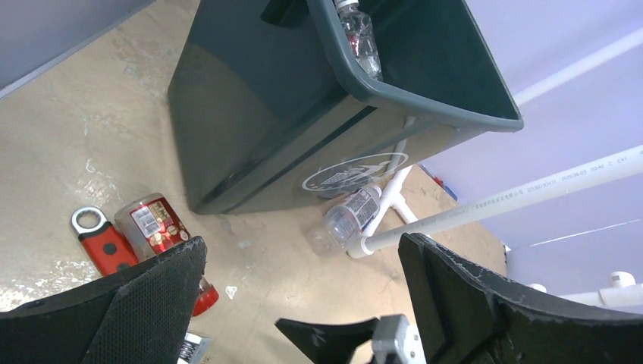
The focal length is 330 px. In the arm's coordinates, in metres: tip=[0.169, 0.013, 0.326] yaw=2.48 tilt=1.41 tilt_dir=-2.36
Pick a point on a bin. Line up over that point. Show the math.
Bin: pixel (289, 124)
Where the gripper would land: (148, 317)
Gap right in the picture ≈ 0.018 m
Gap up in the picture ≈ 0.114 m
Picture right, in the arm's axes = (cos(yaw), sin(yaw)) = (cos(2.48), sin(2.48)) = (-0.789, 0.614)
Picture up, in the arm's axes = (-sin(yaw), cos(yaw)) = (-0.614, -0.789)
Move = gap right * picture right + gap up * picture up = 0.018 * (-0.789, 0.614) + 0.114 * (-0.614, -0.789) = (-0.084, -0.079) m
Target = tip + move = (0.169, 0.013) + (-0.084, -0.079) = (0.085, -0.066) m
Distance to move = sqrt((-0.084)^2 + (-0.079)^2) = 0.115 m
Already lined up (within 0.02 m)? 0.115 >= 0.02, so no
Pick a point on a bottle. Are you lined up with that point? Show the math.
Bottle: pixel (349, 216)
Where the gripper would land: (148, 317)
Gap right in the picture ≈ 0.258 m
Gap up in the picture ≈ 0.175 m
Picture right, in the arm's axes = (cos(yaw), sin(yaw)) = (cos(2.48), sin(2.48)) = (-0.789, 0.614)
Picture up, in the arm's axes = (-sin(yaw), cos(yaw)) = (-0.614, -0.789)
Move = gap right * picture right + gap up * picture up = 0.258 * (-0.789, 0.614) + 0.175 * (-0.614, -0.789) = (-0.311, 0.020) m
Target = tip + move = (0.169, 0.013) + (-0.311, 0.020) = (-0.142, 0.033) m
Distance to move = sqrt((-0.311)^2 + 0.020^2) = 0.312 m
Lined up (within 0.02 m)? 0.312 >= 0.02, so no
